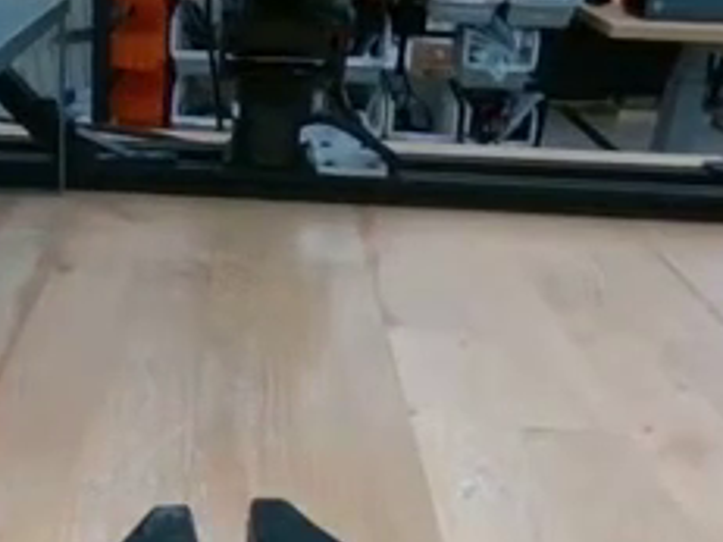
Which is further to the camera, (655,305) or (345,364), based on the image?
(655,305)

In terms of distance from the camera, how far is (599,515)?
0.41 metres

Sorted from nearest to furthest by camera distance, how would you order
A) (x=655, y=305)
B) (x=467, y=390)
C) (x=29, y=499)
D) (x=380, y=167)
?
1. (x=29, y=499)
2. (x=467, y=390)
3. (x=655, y=305)
4. (x=380, y=167)

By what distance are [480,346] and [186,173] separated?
294 mm

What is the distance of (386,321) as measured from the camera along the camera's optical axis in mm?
563

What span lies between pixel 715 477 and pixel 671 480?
0.02 m

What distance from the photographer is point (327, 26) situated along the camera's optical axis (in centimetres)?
71.3

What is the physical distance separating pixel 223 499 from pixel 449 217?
1.341ft

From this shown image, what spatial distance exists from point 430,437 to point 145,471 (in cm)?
12.7

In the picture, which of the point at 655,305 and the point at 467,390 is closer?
the point at 467,390

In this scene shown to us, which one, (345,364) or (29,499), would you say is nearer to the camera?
(29,499)

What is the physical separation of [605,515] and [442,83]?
8.039ft

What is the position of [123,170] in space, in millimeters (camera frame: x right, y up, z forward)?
(-176, 75, 740)

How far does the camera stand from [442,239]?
27.80 inches

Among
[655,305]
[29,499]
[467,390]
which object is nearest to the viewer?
[29,499]

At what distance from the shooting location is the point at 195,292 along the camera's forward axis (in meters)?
0.57

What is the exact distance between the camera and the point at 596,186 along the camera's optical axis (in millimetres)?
791

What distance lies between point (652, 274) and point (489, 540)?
0.34 meters

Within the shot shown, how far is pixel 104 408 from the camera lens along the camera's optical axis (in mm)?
433

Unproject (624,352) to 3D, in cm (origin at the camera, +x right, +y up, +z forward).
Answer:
(12.8, -4.3, 55.5)

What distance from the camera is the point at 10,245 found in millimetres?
618

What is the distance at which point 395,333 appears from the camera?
0.55 m

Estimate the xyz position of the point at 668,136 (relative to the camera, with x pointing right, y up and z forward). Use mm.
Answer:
(770, 341, 2945)
